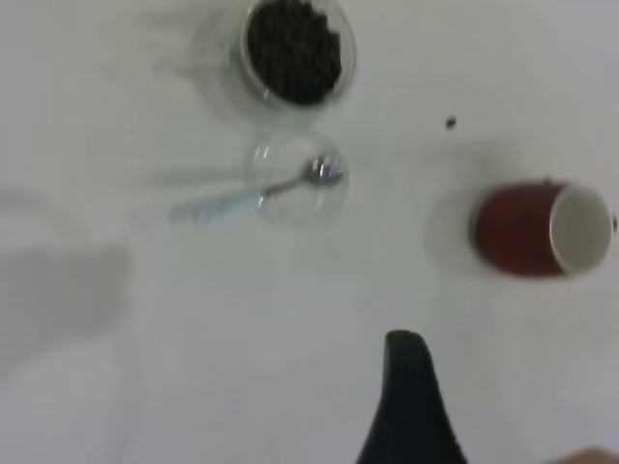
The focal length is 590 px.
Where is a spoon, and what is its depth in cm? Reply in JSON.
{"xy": [222, 202], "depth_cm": 46.0}
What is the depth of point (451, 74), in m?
0.55
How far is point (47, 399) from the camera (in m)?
0.41
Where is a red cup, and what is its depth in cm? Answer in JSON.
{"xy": [516, 230], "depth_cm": 50.6}
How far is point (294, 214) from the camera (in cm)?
48.6
